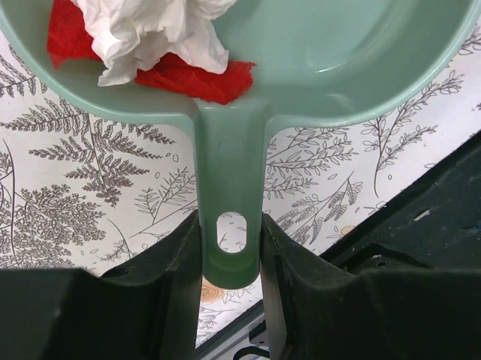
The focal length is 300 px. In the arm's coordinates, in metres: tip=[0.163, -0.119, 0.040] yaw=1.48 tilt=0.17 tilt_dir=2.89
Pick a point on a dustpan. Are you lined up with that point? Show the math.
Dustpan: pixel (340, 61)
Where the gripper would land: (231, 218)
Gap right in the image ~ 0.044 m
Gap up in the image ~ 0.071 m
Image right, in the arm's axes = (cos(yaw), sin(yaw)) = (cos(1.48), sin(1.48)) = (0.091, 0.996)
Image up, in the arm's axes = (-sin(yaw), cos(yaw)) = (-0.996, 0.091)
Move = gap right * image right + gap up * image up = 0.044 * (0.091, 0.996) + 0.071 * (-0.996, 0.091) = (-0.067, 0.050) m
Goal = tip + move = (0.163, -0.119) + (-0.067, 0.050) = (0.096, -0.069) m
Distance to move = sqrt((-0.067)**2 + 0.050**2) = 0.084 m
Lined up (within 0.02 m)? 0.084 >= 0.02, so no
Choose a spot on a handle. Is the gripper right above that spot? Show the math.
Handle: pixel (229, 134)
Where the gripper would land: (231, 218)
Gap right in the image ~ -0.001 m
Gap up in the image ~ 0.054 m
Image right, in the arm's axes = (cos(yaw), sin(yaw)) = (cos(1.48), sin(1.48)) = (0.091, 0.996)
Image up, in the arm's axes = (-sin(yaw), cos(yaw)) = (-0.996, 0.091)
Move = gap right * image right + gap up * image up = -0.001 * (0.091, 0.996) + 0.054 * (-0.996, 0.091) = (-0.054, 0.004) m
Goal = tip + move = (0.163, -0.119) + (-0.054, 0.004) = (0.109, -0.115) m
Distance to move = sqrt((-0.054)**2 + 0.004**2) = 0.054 m
Lined up (within 0.02 m)? 0.054 >= 0.02, so no
